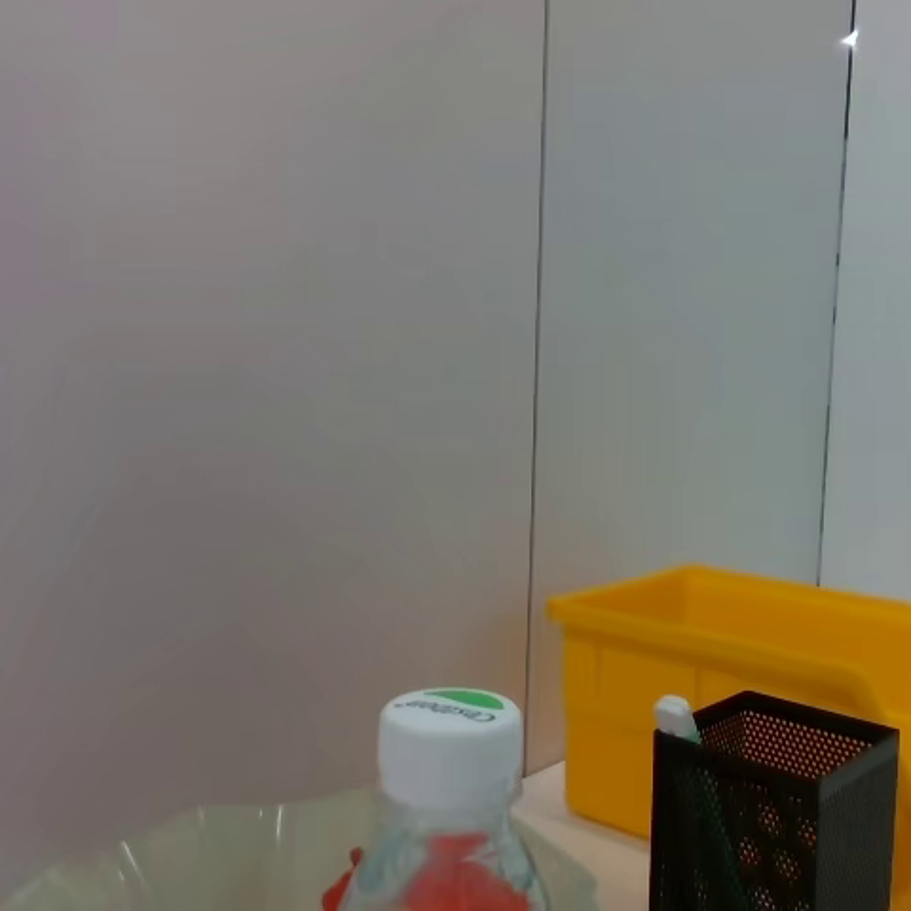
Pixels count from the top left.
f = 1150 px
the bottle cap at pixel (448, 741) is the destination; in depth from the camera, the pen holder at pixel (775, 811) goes closer
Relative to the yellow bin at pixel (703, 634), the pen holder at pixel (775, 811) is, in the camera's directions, 0 in right, 2 in down and 5 in back.
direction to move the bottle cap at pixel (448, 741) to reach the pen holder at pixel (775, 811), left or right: right
